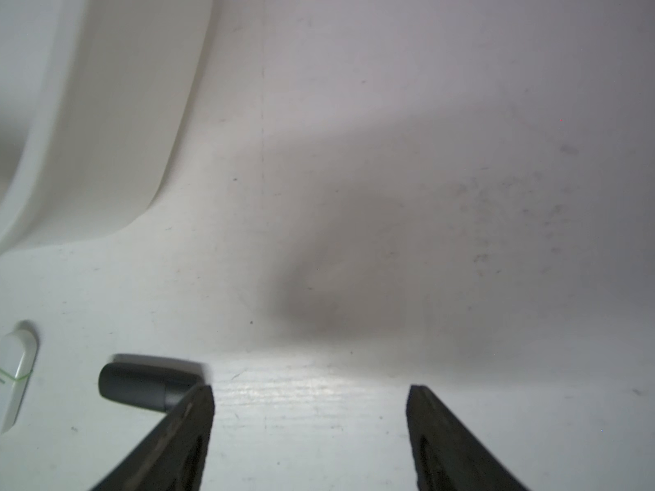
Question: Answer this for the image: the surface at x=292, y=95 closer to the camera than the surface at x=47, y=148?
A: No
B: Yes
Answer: A: No

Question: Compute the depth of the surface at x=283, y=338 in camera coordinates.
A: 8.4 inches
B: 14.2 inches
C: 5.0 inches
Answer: C: 5.0 inches

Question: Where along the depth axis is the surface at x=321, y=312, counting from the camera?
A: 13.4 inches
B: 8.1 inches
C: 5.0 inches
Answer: C: 5.0 inches

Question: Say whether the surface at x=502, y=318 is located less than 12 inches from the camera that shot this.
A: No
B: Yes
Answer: B: Yes

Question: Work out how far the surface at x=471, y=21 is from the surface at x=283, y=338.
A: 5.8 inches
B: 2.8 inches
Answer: A: 5.8 inches

